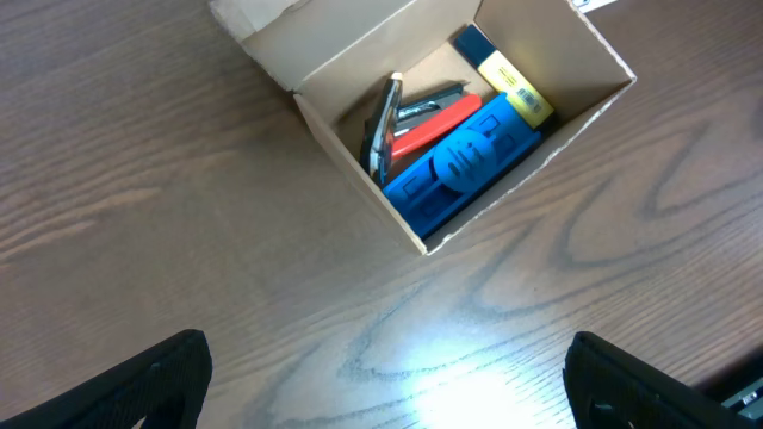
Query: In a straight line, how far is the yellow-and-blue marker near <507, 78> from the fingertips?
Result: approximately 0.315 m
